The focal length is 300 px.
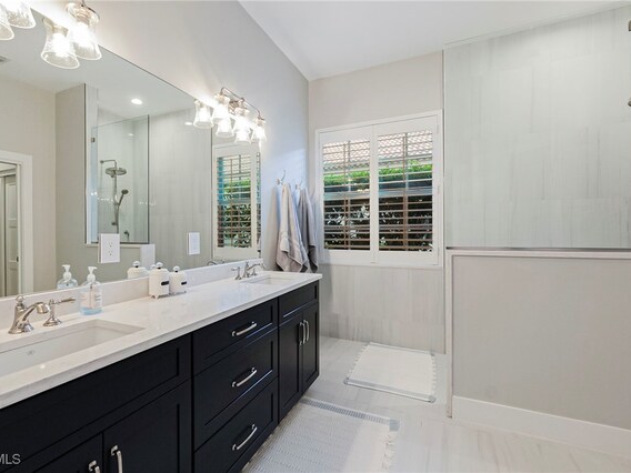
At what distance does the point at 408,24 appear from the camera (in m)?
2.58

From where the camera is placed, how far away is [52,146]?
3.70 feet

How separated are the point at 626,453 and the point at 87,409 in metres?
2.48

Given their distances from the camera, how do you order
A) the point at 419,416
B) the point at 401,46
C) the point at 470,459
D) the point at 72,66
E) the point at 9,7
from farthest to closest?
the point at 401,46, the point at 419,416, the point at 470,459, the point at 72,66, the point at 9,7

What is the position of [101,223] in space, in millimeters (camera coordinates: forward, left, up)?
(1335, 977, 59)

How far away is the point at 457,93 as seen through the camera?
228cm

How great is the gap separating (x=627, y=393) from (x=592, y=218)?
38.4 inches

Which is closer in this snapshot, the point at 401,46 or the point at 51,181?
the point at 51,181

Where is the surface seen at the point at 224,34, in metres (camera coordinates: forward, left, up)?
(2.12, 0.65, 1.43)

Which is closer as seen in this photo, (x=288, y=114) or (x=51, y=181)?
(x=51, y=181)

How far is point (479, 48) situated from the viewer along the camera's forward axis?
2185mm

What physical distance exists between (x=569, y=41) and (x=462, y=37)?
90 cm

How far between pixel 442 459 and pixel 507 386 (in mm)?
616

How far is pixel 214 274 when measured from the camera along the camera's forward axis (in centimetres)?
202

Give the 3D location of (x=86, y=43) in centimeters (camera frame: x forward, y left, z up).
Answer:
(120, 94, 79)

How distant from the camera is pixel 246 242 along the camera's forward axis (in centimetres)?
238

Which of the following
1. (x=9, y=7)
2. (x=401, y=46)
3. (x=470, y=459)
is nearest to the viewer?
(x=9, y=7)

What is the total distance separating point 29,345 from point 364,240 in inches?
109

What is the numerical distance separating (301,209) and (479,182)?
1568 mm

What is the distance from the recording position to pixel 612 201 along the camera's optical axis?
1933 millimetres

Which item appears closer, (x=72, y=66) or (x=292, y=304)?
(x=72, y=66)

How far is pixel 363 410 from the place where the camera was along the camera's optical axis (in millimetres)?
2026

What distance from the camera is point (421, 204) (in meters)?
3.05
